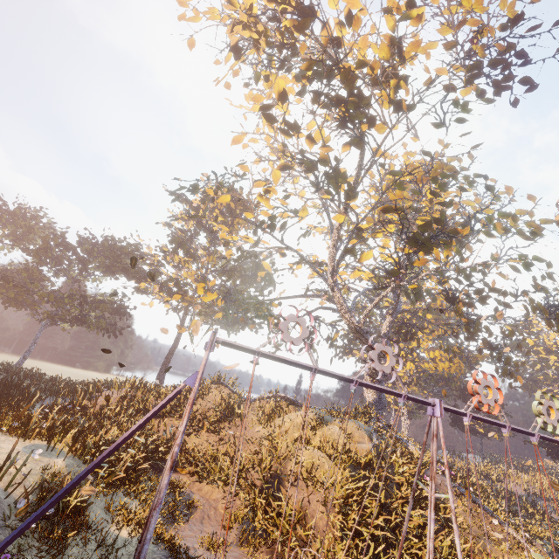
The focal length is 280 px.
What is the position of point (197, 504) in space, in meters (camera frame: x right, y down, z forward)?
(-3.60, 9.91, 12.32)

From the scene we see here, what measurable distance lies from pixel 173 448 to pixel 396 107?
17.9 metres

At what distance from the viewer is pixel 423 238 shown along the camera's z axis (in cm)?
1509

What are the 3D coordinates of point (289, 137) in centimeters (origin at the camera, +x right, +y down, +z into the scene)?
(60, -855, 1683)

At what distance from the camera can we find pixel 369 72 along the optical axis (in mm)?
13141

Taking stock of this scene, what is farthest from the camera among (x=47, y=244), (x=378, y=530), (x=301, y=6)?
(x=47, y=244)

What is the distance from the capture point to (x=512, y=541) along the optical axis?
14180 millimetres

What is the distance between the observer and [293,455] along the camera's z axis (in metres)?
13.6

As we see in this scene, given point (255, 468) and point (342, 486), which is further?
point (255, 468)

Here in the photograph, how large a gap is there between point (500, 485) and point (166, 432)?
4295 centimetres

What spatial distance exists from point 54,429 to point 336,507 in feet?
40.7

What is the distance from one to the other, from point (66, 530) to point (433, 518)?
9.81 meters

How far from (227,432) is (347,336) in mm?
14835

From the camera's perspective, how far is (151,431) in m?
15.9

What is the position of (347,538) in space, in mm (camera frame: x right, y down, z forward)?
(2507, 9591, 10352)

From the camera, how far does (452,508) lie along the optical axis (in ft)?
19.8

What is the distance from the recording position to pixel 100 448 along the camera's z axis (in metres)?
12.4

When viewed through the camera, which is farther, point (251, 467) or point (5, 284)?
point (5, 284)

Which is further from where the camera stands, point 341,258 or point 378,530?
point 341,258

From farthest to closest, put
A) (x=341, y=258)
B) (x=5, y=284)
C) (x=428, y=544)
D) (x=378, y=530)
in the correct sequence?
(x=5, y=284), (x=341, y=258), (x=378, y=530), (x=428, y=544)

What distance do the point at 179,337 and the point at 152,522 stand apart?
38.3m

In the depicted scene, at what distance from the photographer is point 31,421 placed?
1274 centimetres

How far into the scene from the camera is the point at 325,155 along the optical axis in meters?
16.5
